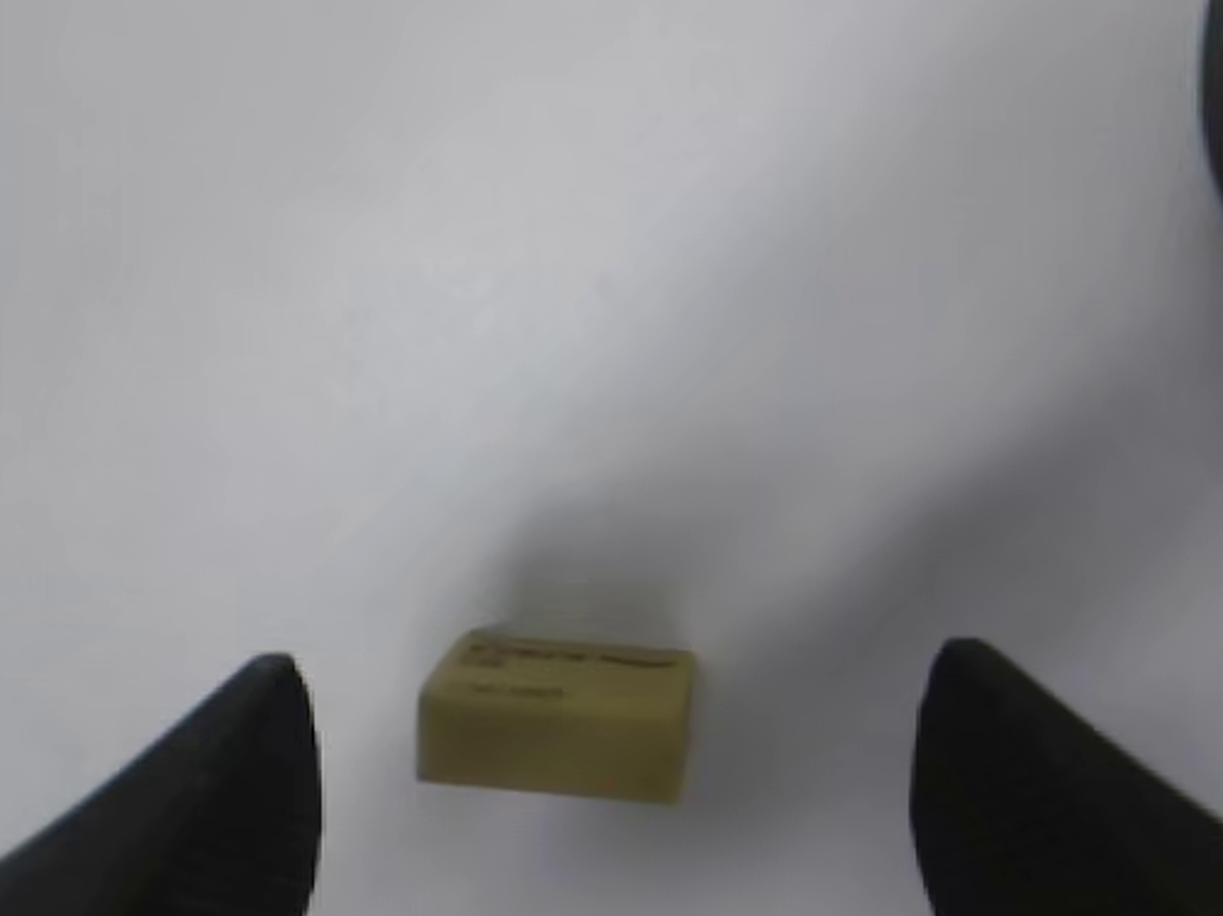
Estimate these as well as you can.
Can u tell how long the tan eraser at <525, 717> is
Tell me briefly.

A ruler laid along the tan eraser at <525, 717> would read about 1.3 inches.

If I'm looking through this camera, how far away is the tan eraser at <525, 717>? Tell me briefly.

Along the camera's viewing axis, the tan eraser at <525, 717> is 5.6 inches out.

